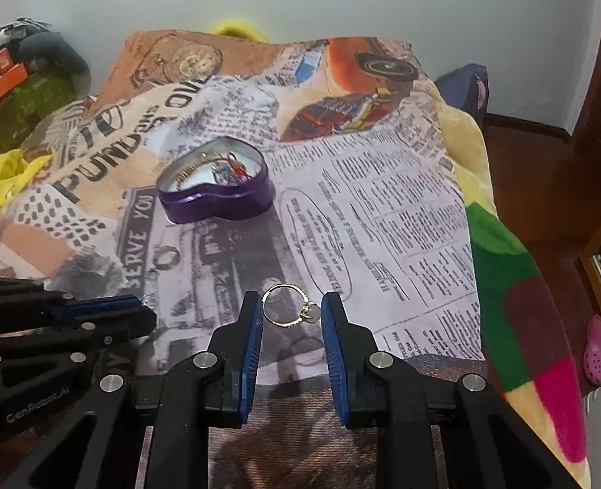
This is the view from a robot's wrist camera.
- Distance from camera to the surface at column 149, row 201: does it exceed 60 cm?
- No.
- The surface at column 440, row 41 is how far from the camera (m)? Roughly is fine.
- 1.11 m.
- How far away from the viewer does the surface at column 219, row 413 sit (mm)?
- 64 mm.
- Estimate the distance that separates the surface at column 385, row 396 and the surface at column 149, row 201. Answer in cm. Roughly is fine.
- 28 cm.
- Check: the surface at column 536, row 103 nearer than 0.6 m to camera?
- No.
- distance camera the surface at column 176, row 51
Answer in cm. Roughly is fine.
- 54 cm.
